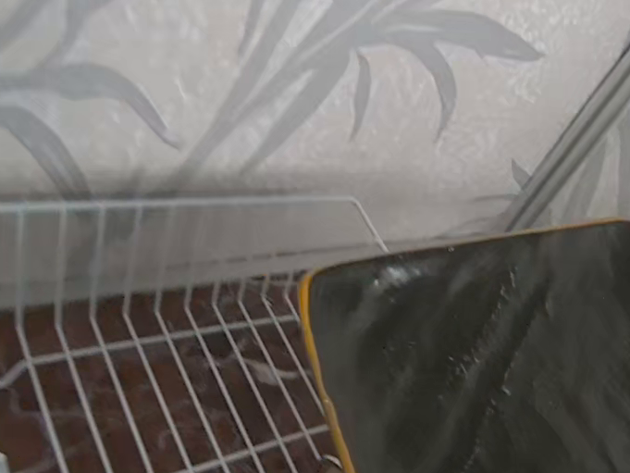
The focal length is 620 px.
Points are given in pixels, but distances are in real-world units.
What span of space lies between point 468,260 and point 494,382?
0.161ft

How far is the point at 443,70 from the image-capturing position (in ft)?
2.093

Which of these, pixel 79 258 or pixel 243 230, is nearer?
pixel 79 258

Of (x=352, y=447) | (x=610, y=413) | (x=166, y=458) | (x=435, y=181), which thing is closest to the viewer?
(x=352, y=447)

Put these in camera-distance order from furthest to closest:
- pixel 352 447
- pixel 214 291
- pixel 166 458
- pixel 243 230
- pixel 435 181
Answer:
pixel 435 181
pixel 243 230
pixel 214 291
pixel 166 458
pixel 352 447

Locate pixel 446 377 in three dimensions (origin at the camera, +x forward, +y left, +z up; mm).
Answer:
(218, -48, -48)

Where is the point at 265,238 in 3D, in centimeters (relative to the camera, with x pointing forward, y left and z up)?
(67.1, 4.8, -0.6)

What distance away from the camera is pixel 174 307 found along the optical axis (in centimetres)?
57.4

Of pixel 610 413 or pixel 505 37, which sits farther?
pixel 505 37

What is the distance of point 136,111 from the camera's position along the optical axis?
0.501m

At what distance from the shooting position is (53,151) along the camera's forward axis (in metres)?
0.489

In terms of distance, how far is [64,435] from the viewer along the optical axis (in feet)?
1.484

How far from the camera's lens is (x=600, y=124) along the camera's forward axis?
802 millimetres

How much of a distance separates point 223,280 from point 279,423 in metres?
0.153

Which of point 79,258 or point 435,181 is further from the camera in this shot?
point 435,181

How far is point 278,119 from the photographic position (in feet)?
1.887

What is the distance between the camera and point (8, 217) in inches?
19.88

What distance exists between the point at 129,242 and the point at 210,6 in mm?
205

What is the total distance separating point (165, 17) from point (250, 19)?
0.064 meters

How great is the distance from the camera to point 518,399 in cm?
22.5

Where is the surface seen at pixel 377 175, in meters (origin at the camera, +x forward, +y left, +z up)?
(0.704, -0.074, 0.059)

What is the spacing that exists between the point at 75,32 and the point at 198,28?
3.26 inches

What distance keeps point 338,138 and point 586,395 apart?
42.8cm
